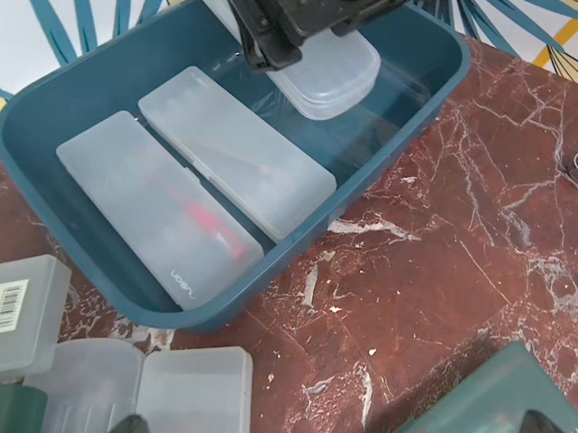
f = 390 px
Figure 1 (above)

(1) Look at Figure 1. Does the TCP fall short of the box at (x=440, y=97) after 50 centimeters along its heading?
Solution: nope
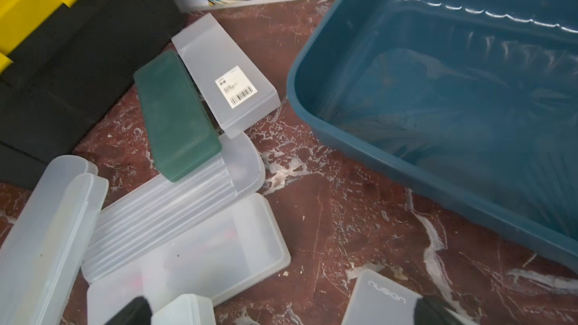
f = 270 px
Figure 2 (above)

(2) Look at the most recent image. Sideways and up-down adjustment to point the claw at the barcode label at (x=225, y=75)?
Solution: left: 6.7 centimeters; up: 2.8 centimeters
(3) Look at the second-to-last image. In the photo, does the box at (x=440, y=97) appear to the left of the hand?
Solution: nope
